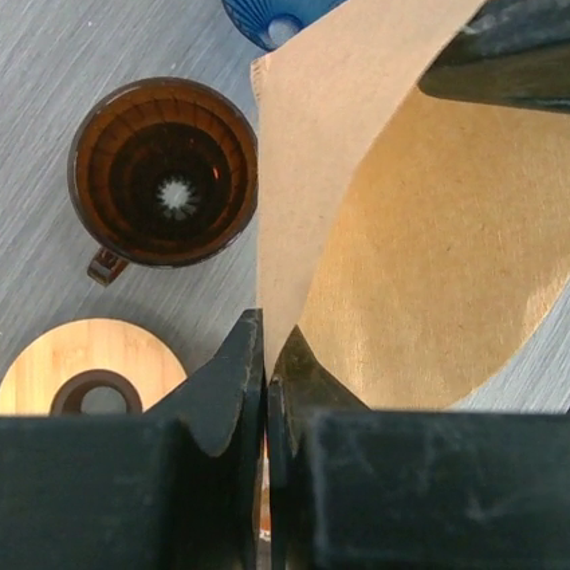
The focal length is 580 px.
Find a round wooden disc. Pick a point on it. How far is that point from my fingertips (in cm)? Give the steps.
Where the fingertips would meet: at (264, 321), depth ≈ 14.9 cm
Round wooden disc: at (91, 345), depth ≈ 36.2 cm
Forward = object depth - fingertip depth = 36.2 - 14.9 = 21.3 cm
Right of the fingertips ≈ -11.2 cm
Down from the fingertips ≈ 4.1 cm
Total distance = √(forward² + right² + down²) = √(21.3² + (-11.2)² + 4.1²) = 24.4 cm
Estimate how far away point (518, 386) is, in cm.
41.6
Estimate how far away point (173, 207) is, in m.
0.40
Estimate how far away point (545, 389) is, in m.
0.42
